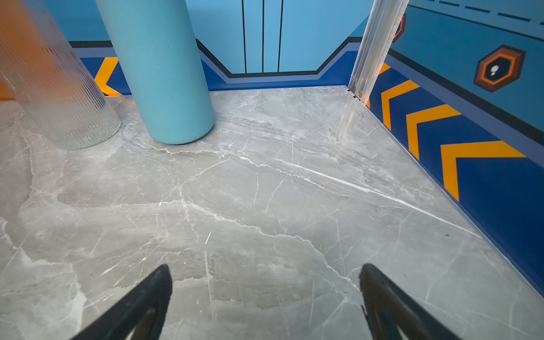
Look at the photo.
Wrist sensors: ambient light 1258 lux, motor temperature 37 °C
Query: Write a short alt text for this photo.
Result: Two tall cylindrical vessels stand on a marble-patterned surface in front of a robot gripper.
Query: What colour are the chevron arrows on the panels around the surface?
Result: Yellow-orange
Query: What's the camera's distance to the tall blue vase @ (164, 74)? No need to be exact. Use a full sentence.
Result: Looking through the camera, the tall blue vase @ (164, 74) is about 212 millimetres away.
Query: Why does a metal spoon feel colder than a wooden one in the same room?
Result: Metal conducts heat away from your hand faster than wood does, so it feels colder even at the same temperature.
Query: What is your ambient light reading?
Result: My ambient light reading is 1258 lux.
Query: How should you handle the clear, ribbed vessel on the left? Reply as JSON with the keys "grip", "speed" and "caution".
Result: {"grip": "gentle and even on both sides", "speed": "slow", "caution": "it may be breakable, so keep it upright and avoid knocking its neighbour"}
